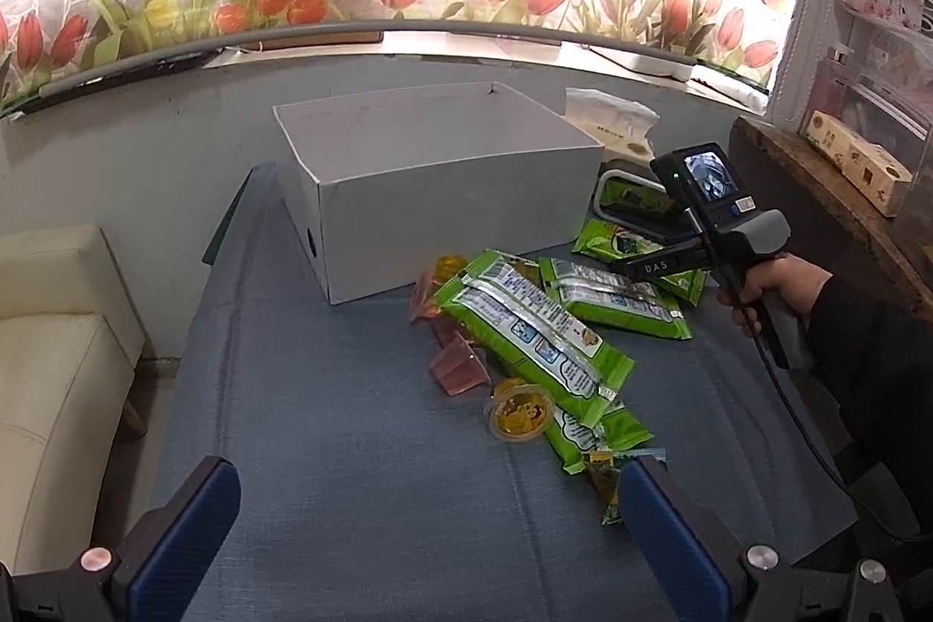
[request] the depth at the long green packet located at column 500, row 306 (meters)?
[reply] 0.334
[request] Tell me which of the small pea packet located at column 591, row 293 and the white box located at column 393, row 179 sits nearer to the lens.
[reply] white box
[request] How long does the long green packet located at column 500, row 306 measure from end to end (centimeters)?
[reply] 15.2
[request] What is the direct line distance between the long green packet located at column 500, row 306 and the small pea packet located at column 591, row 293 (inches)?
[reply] 4.4
